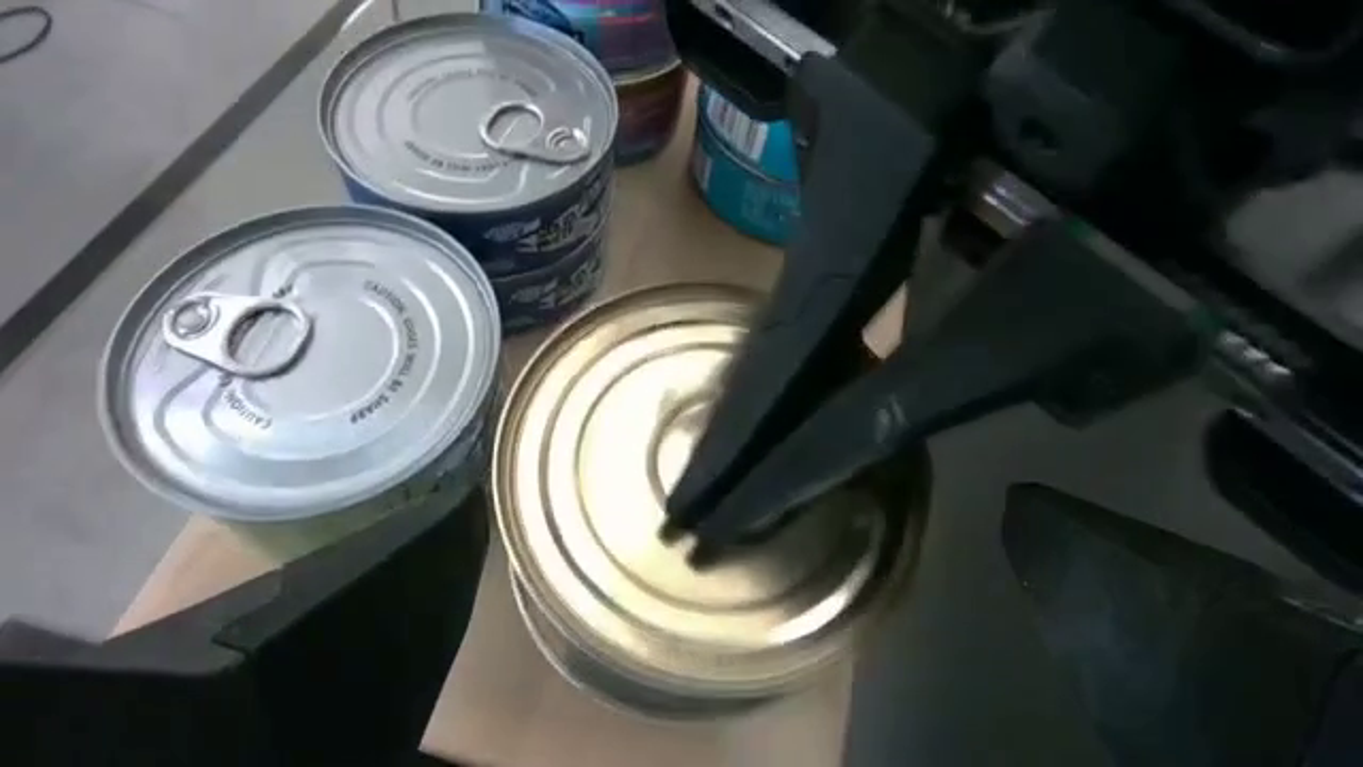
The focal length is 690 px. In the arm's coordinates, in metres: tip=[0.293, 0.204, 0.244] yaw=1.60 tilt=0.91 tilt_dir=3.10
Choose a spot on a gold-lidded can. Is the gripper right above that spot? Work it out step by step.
Gold-lidded can: at (637, 405)
Where the gripper would land: (729, 565)
Error right in the picture: about -0.019 m
Error up in the picture: about 0.033 m
Picture right, in the arm's axes = (cos(yaw), sin(yaw)) = (cos(1.60), sin(1.60)) = (-0.029, 1.000)
Picture up, in the arm's axes = (-sin(yaw), cos(yaw)) = (-1.000, -0.029)
Move = error right * picture right + error up * picture up = -0.019 * (-0.029, 1.000) + 0.033 * (-1.000, -0.029) = (-0.032, -0.020) m
New position = tip + move = (0.293, 0.204) + (-0.032, -0.020) = (0.261, 0.184) m
Length of the move = sqrt((-0.032)^2 + (-0.020)^2) = 0.038 m
Lined up (within 0.02 m)? 0.038 >= 0.02, so no
